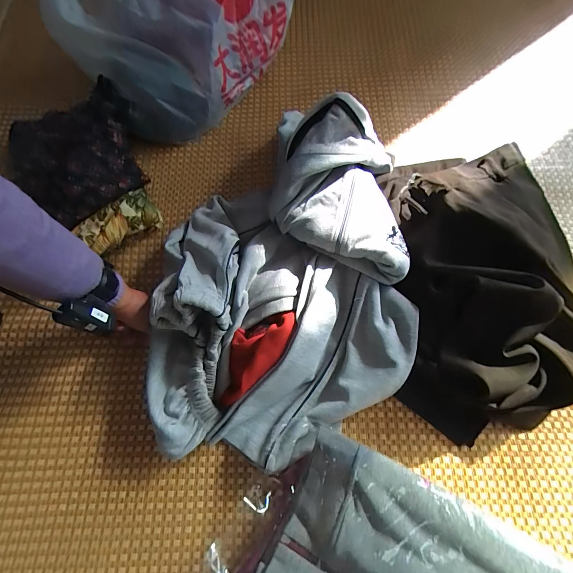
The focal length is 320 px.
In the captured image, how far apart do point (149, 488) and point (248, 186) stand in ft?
1.675

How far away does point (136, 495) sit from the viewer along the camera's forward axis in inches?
17.61

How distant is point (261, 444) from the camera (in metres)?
0.443

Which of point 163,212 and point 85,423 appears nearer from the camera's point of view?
point 85,423

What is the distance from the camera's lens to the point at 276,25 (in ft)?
1.929

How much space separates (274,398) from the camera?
446 mm

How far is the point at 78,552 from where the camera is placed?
0.425 m

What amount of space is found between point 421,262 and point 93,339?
1.755 feet

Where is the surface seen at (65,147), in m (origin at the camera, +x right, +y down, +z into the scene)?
(-0.389, -0.245, 0.558)

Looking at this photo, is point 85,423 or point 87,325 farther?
point 85,423

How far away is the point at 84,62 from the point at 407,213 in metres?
0.629

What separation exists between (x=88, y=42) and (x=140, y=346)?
21.09 inches

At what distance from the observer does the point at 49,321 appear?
53.0cm

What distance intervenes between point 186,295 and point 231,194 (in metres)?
0.264

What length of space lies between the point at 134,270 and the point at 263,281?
252 millimetres

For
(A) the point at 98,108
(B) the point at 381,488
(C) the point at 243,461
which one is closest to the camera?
(B) the point at 381,488

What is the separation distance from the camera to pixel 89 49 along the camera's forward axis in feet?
1.823

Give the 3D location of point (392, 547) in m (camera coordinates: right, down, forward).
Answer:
(0.115, 0.284, 0.345)

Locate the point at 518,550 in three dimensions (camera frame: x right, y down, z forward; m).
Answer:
(0.236, 0.269, 0.323)

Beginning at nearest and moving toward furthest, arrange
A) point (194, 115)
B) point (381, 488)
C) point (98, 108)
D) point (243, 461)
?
point (381, 488), point (243, 461), point (98, 108), point (194, 115)

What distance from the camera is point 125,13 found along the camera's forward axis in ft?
1.772

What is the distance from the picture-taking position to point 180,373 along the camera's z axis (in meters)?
0.468
